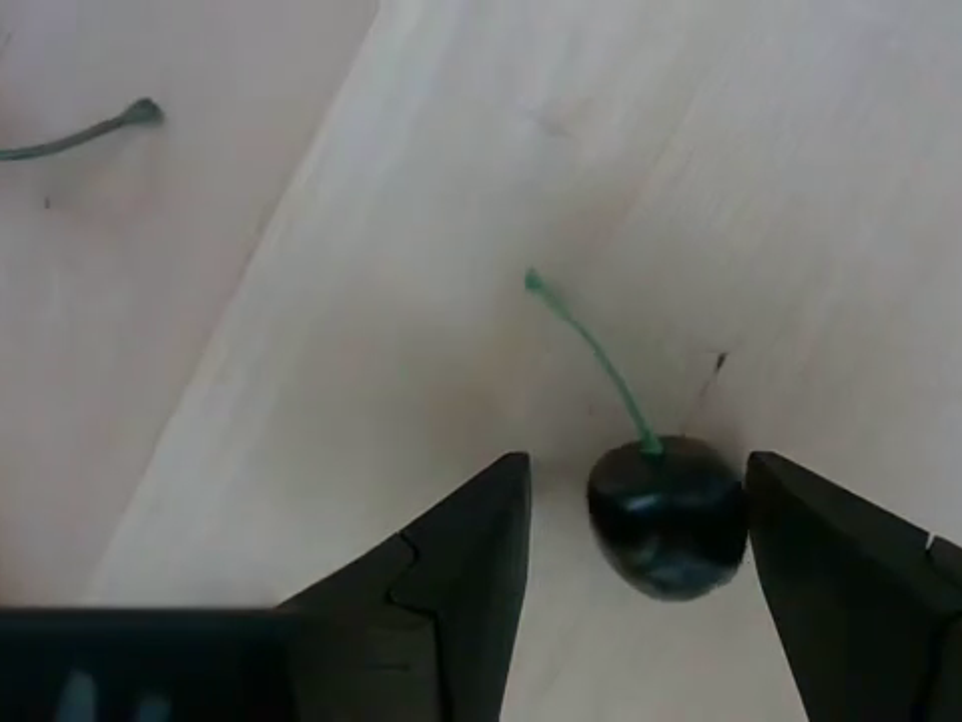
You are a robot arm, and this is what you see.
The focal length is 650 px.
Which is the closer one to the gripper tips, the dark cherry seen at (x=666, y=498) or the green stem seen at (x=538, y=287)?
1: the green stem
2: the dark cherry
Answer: 2
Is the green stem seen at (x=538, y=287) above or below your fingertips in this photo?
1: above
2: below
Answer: 1
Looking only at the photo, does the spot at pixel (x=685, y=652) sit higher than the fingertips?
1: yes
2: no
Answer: 2
